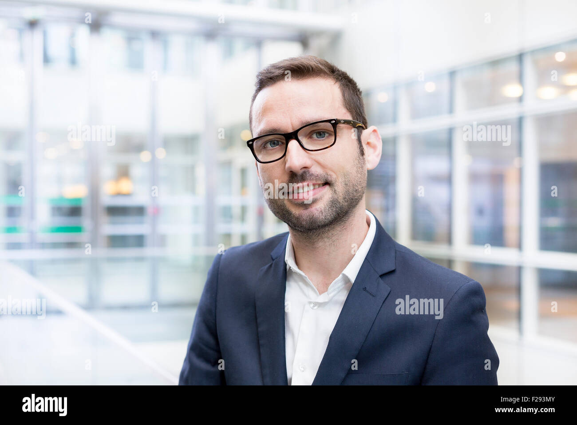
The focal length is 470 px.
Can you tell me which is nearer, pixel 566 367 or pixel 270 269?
pixel 270 269

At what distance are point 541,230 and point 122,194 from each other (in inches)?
213

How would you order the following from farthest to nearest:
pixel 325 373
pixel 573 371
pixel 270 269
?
pixel 573 371 → pixel 270 269 → pixel 325 373

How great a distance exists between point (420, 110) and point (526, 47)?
1.19 meters

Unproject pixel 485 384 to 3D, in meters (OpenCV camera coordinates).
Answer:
(0.44, 0.38, 1.05)

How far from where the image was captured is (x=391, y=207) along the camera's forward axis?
5.50 meters

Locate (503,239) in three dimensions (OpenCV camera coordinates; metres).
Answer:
(2.09, 0.26, 4.61)

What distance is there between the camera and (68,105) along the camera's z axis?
21.6ft

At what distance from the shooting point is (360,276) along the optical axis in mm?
1149

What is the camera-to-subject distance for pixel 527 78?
4.19 m

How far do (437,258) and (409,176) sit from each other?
3.79 ft

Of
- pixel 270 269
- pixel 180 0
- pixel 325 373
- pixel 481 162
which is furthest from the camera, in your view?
pixel 180 0

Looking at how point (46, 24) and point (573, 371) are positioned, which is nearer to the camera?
point (573, 371)

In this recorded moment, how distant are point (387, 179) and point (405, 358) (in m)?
4.35

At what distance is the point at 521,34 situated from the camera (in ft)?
13.3

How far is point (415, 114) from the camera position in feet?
16.6

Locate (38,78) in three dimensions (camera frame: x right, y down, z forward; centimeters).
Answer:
(-346, -186, 655)

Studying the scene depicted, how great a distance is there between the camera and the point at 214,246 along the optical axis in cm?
711

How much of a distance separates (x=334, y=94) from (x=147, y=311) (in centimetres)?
571

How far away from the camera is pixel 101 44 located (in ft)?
21.7

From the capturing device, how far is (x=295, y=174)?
1110 millimetres

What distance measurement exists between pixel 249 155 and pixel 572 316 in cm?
421

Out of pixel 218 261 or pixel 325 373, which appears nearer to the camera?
pixel 325 373
